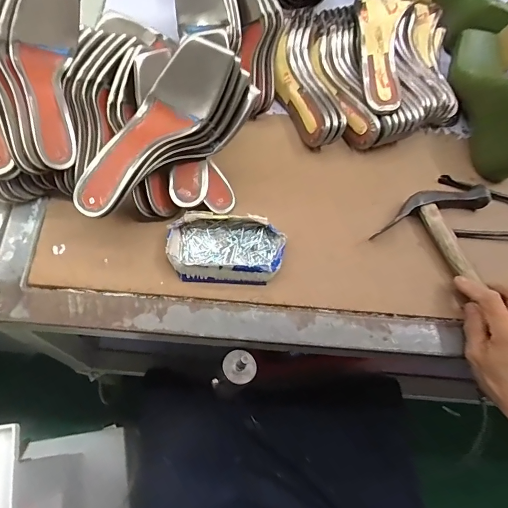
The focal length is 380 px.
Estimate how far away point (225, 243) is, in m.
0.43
